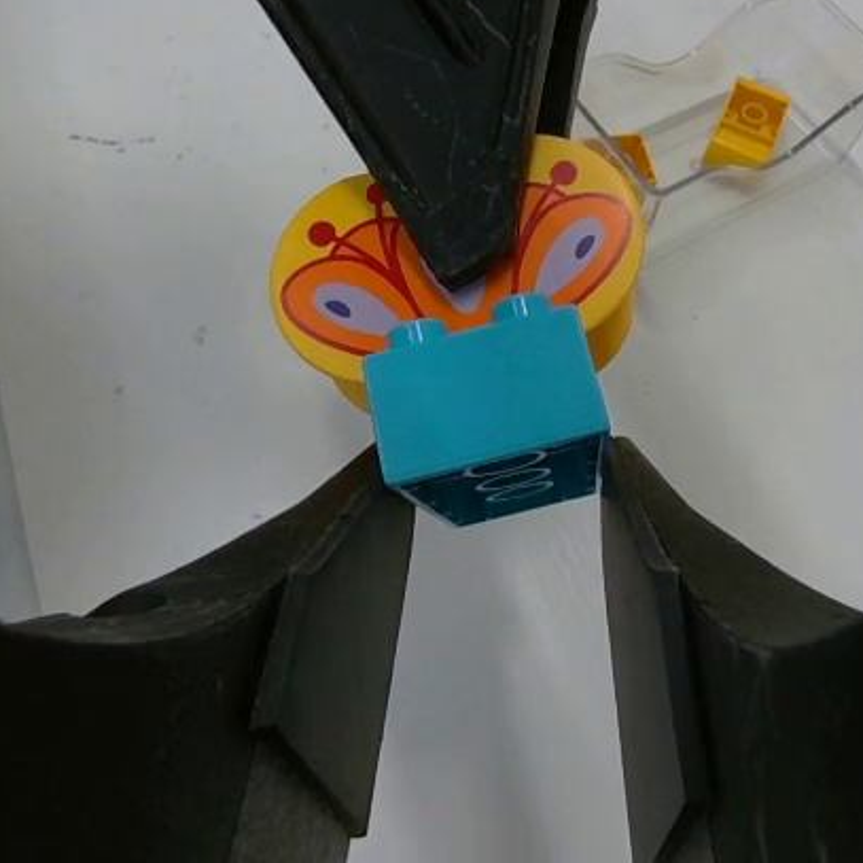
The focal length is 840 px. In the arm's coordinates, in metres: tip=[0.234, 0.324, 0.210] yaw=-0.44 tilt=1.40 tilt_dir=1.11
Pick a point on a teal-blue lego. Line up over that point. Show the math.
Teal-blue lego: at (488, 412)
Going straight down, the gripper lands at: (505, 454)
Gap right in the picture ~ -0.005 m
Gap up in the picture ~ -0.008 m, ignoring height (the point only appears above the landing spot because of the viewpoint)
Picture right, in the arm's axes = (cos(yaw), sin(yaw)) = (cos(-0.44), sin(-0.44)) = (0.905, -0.426)
Picture up, in the arm's axes = (-sin(yaw), cos(yaw)) = (0.426, 0.905)
Move = gap right * picture right + gap up * picture up = -0.005 * (0.905, -0.426) + (-0.008) * (0.426, 0.905) = (-0.008, -0.005) m
Goal = tip + move = (0.234, 0.324) + (-0.008, -0.005) = (0.226, 0.319) m
Distance to move = sqrt((-0.008)**2 + (-0.005)**2) = 0.009 m
Lined up already (within 0.02 m)? 0.009 < 0.02, so yes
